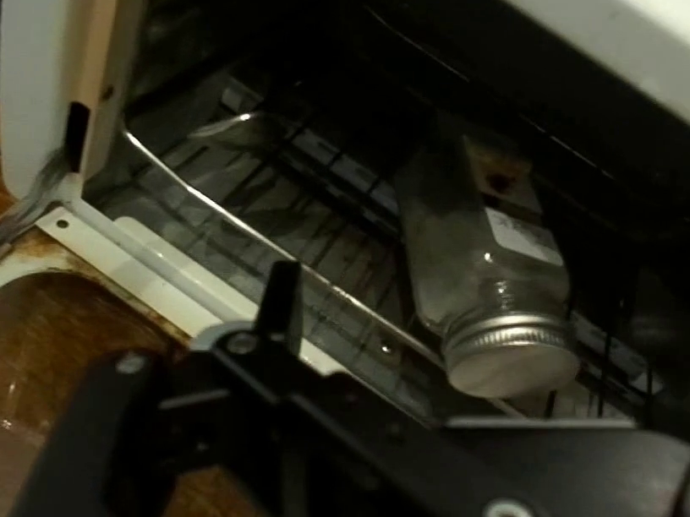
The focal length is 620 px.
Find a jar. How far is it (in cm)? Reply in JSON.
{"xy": [454, 263], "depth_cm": 23.1}
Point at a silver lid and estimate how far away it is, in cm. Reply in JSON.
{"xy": [513, 361], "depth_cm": 20.9}
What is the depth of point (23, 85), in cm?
20.7
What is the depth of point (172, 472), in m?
0.11
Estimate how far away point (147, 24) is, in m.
0.20
